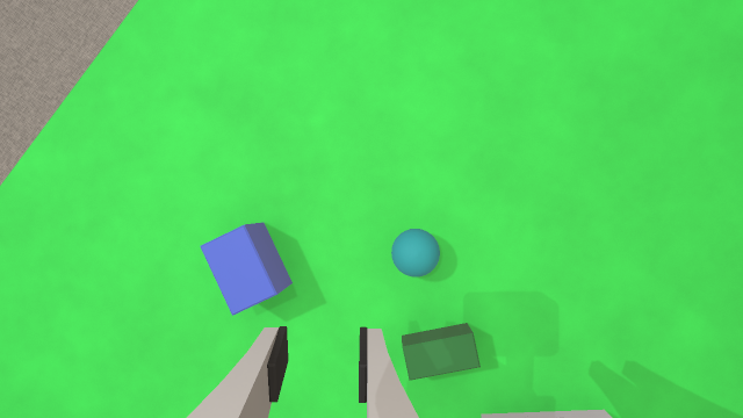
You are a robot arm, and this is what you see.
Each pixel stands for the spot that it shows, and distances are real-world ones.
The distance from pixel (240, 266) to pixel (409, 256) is 13.0 cm.
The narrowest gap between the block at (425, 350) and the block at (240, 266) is 10.6 cm.
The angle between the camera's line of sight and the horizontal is 87 deg.
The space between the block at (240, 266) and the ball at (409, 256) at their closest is 9.1 cm.
